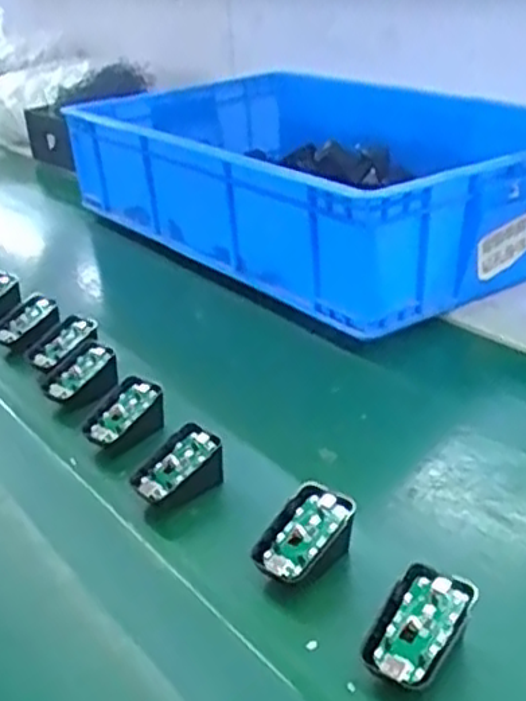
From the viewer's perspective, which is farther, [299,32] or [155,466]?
[299,32]

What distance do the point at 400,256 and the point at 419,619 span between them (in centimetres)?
40.8

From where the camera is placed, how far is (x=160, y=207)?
106.6cm

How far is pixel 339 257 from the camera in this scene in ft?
2.598

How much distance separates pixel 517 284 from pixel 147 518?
51.3cm

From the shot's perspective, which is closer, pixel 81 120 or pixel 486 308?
pixel 486 308

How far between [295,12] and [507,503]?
1.080 meters

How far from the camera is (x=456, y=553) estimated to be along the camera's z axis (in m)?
0.542

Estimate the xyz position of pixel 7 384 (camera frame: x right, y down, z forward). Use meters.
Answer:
(-0.263, 0.035, 0.838)

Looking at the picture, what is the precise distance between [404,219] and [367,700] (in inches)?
17.87

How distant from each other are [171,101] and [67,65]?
2.095 ft

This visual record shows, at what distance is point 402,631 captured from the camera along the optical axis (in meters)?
0.445

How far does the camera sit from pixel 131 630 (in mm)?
489

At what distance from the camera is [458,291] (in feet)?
2.779

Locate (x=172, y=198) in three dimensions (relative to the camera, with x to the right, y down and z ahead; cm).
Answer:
(-11.3, -19.0, 104.2)

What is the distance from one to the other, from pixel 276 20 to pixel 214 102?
0.609 feet

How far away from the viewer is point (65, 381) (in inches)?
29.18

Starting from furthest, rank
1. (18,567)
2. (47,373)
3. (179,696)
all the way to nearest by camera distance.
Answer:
(47,373) > (18,567) > (179,696)

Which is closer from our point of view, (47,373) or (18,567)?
(18,567)

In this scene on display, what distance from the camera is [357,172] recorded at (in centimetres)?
112.6

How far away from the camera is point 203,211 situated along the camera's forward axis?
3.209 feet

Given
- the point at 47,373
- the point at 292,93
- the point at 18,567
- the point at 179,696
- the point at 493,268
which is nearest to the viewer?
the point at 179,696

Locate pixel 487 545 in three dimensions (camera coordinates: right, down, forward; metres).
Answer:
(0.152, 0.132, 0.546)
